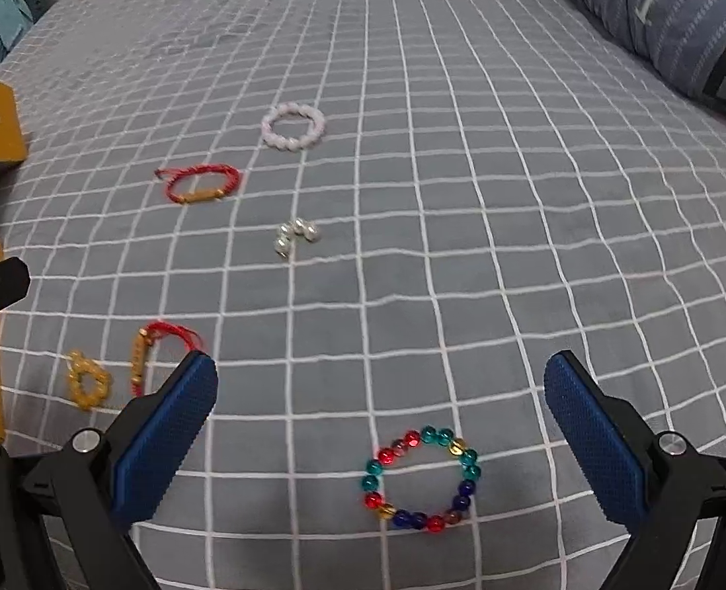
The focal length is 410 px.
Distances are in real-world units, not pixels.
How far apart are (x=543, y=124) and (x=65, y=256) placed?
491mm

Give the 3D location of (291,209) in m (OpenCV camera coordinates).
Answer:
(-0.057, -0.068, 0.318)

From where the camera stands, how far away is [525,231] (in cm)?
29.5

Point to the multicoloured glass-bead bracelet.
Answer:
(422, 479)

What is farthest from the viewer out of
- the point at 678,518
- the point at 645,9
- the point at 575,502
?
the point at 645,9

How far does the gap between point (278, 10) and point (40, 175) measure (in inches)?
19.61

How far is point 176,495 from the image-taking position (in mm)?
206

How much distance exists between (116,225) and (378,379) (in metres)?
0.27

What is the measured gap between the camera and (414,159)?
1.125ft

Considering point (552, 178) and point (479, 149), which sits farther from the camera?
point (479, 149)

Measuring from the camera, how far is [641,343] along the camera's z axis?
239 millimetres

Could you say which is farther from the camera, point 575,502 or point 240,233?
point 240,233

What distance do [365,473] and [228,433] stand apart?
0.08 m

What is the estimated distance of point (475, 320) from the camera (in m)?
0.26

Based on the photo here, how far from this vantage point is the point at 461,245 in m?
0.29

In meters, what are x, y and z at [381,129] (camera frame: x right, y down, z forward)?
(0.017, -0.159, 0.370)

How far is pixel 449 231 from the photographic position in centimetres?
29.9

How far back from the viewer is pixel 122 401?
0.24 m
